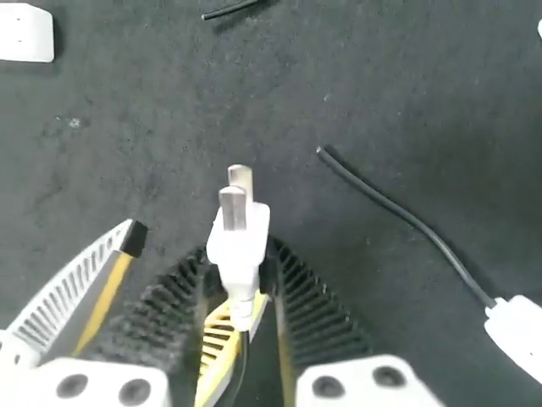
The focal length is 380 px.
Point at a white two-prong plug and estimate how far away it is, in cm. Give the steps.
Position in the image: (239, 227)
Edge pixels: (207, 241), (264, 252)
Apparent size = sqrt((264 - 207)^2 + (252 - 241)^2) = 58 px
Physical size ≈ 1.7 cm
Distance = focal length * physical size / apparent size = 380 * 1.7 / 58 = 11.1 cm
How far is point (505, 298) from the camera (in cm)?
21.1
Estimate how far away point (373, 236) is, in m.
0.22
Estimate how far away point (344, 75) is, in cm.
21.1
